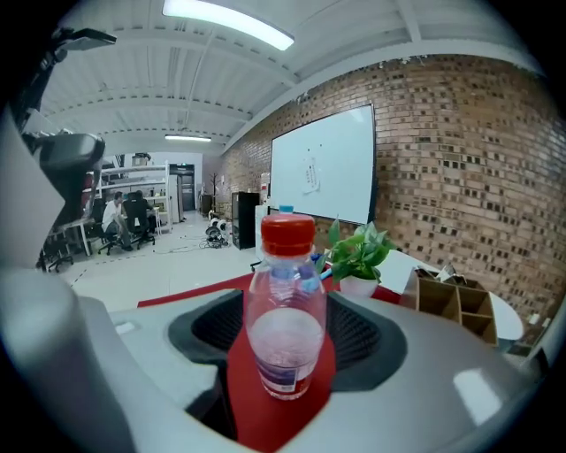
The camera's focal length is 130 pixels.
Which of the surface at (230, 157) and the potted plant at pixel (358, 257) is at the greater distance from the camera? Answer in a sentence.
Measured from the camera, the farther of the surface at (230, 157) and the potted plant at pixel (358, 257) is the surface at (230, 157).
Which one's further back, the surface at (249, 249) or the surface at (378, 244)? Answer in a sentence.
Given the surface at (249, 249) and the surface at (378, 244), the farther one from the lens is the surface at (249, 249).
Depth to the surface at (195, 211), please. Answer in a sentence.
From the viewpoint of this photo, the surface at (195, 211) is 5.43 m away.
